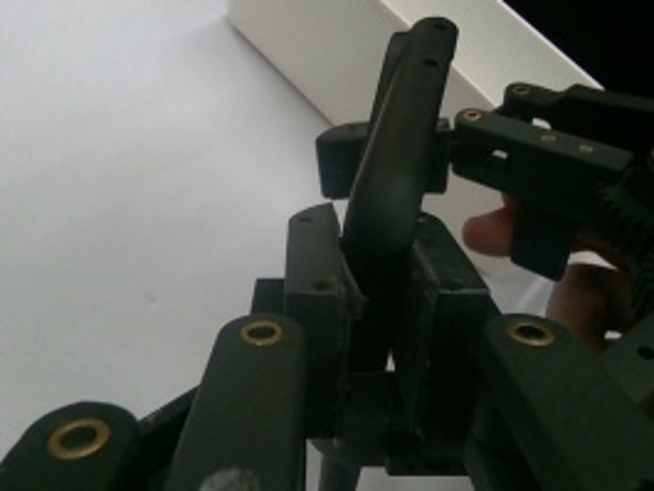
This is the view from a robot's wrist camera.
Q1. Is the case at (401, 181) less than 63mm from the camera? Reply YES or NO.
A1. NO

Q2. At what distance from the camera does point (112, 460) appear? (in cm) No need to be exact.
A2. 5cm

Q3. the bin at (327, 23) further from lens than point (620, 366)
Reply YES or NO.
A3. YES

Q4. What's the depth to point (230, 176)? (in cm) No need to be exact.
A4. 31cm

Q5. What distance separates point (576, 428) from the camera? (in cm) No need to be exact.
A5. 6cm

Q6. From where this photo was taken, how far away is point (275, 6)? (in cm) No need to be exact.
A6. 34cm

